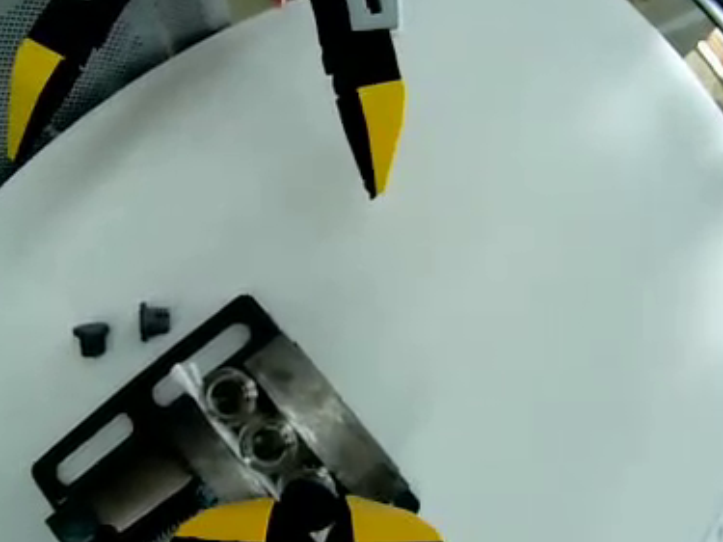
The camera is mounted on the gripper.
Who's farther from the camera here, point (184, 261) or point (344, 487)?
Point (184, 261) is more distant.
Who's farther from the camera here, the dark rubber stopper near (305, 502) or point (471, 269)?
Point (471, 269) is more distant.
Who's farther from the camera here, point (454, 269) or point (560, 95)?
Point (560, 95) is more distant.
Who's farther from the camera here, point (280, 64) or point (91, 427)?
Point (280, 64) is more distant.
If I drew a straight line from point (471, 269) to the dark rubber stopper near (305, 502), how long would it be, in inches?
Around 6.1 in.
Based on this photo, what's the distance between point (560, 95) and point (344, 487), in inches?
Approximately 12.7 in.
